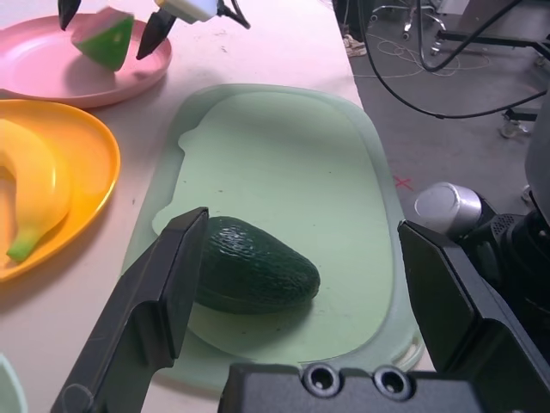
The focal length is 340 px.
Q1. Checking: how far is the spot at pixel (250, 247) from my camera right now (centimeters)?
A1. About 18.8cm from the camera.

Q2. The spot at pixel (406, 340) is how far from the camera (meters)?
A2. Roughly 0.217m.

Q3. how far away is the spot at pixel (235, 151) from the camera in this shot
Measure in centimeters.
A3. It's roughly 32.4cm from the lens.

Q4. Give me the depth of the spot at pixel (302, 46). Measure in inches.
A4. 19.3in.

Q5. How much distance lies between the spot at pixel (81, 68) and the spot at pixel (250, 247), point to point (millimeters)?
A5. About 338mm apart.

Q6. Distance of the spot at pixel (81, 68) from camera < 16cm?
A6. no

